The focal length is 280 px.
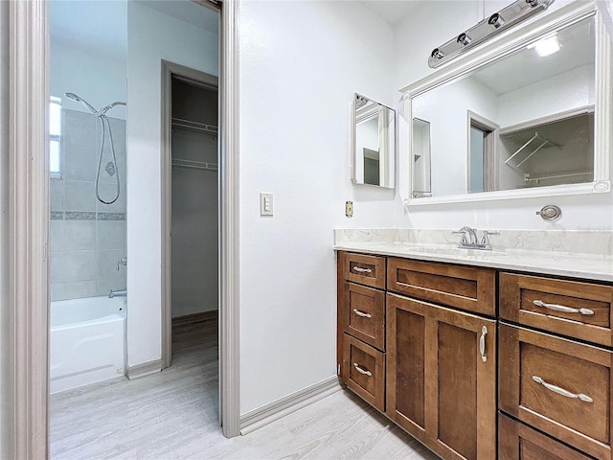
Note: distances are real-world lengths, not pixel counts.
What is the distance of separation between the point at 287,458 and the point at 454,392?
772mm

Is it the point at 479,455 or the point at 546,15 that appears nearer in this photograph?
the point at 479,455

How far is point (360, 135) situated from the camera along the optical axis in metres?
1.88

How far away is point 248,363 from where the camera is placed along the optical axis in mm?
1417

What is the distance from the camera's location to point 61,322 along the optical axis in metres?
2.21

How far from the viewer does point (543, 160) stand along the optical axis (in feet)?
4.58

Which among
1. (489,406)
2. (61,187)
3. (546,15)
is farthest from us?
(61,187)

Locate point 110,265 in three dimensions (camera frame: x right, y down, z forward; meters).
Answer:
(-1.81, 0.33, 2.56)

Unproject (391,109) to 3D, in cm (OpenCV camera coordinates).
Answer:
(63, -89, 205)

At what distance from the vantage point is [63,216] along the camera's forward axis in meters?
2.39

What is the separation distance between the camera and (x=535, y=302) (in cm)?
88

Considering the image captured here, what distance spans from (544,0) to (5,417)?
8.81 feet

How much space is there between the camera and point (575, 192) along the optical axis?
128 centimetres

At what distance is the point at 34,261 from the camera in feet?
2.95

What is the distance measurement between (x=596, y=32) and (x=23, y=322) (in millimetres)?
2508

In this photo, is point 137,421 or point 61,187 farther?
point 61,187

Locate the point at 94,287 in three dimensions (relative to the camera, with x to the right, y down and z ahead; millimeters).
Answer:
(-1907, 512, 2484)

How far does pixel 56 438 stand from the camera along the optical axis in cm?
133

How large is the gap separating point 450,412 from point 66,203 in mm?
3118

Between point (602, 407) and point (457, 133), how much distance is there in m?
1.51

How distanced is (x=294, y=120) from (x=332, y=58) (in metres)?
0.55

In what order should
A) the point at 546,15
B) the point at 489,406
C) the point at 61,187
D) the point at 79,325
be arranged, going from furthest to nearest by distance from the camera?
the point at 61,187, the point at 79,325, the point at 546,15, the point at 489,406

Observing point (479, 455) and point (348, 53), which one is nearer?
point (479, 455)
